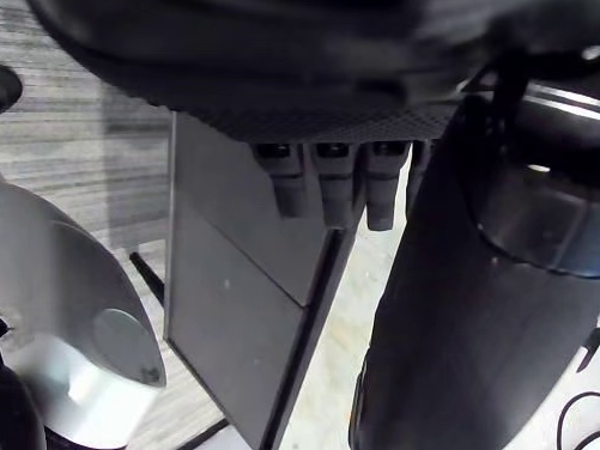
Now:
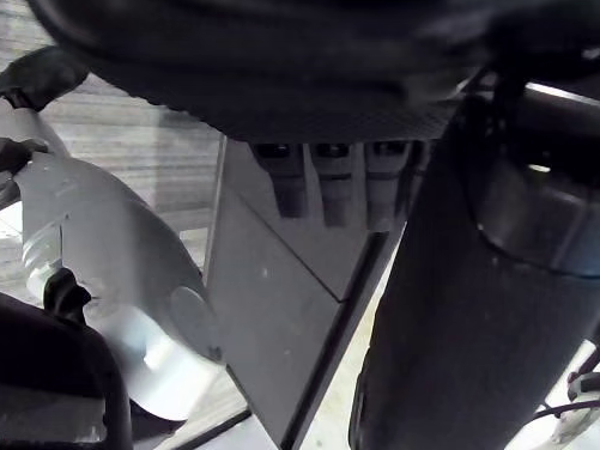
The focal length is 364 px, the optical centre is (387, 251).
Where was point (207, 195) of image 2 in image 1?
[163, 205]
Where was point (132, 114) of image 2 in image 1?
[75, 128]
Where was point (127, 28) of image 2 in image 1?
on the gripper
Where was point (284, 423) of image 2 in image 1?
[260, 429]
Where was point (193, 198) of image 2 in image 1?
[149, 209]
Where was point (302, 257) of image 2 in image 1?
[262, 266]
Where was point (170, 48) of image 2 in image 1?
on the gripper
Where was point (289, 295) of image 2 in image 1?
[253, 303]
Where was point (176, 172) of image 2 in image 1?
[128, 185]
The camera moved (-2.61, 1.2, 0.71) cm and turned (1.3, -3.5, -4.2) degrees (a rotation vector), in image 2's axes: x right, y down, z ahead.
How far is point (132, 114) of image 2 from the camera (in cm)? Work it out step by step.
Match in image 1: (75, 128)
Lens distortion: small
Without the rotation = (75, 128) rotated by (-1.3, 3.5, 4.2) degrees = (123, 122)
Parallax in x = 123 - 132 = -9 px, too small to triangulate
Estimated depth: about 69.3 cm
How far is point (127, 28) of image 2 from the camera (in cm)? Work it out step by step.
Match in image 1: it moves with the camera, so can't triangulate
Estimated depth: about 4.4 cm
